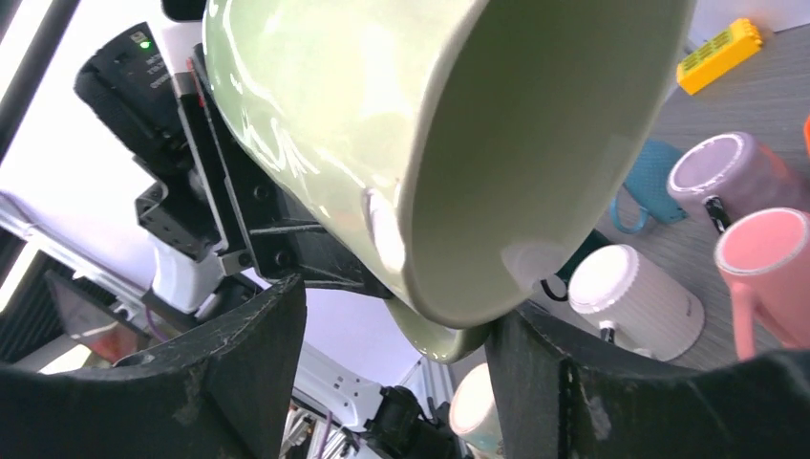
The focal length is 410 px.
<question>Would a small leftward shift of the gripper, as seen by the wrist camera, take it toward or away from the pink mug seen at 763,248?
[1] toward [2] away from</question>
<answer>[2] away from</answer>
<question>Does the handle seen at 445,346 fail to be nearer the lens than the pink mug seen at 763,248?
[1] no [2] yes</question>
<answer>[1] no</answer>
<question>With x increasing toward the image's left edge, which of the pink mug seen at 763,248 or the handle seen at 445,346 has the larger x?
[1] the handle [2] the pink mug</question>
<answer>[1] the handle</answer>
